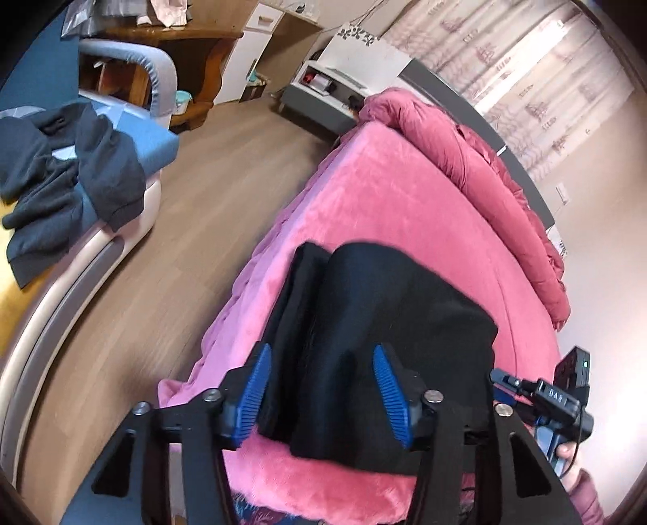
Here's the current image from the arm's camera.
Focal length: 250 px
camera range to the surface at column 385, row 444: 15 centimetres.
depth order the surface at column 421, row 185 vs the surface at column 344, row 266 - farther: The surface at column 421, row 185.
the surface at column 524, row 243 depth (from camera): 85 centimetres.
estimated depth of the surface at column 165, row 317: 55 centimetres.
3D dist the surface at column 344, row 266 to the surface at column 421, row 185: 51 centimetres.
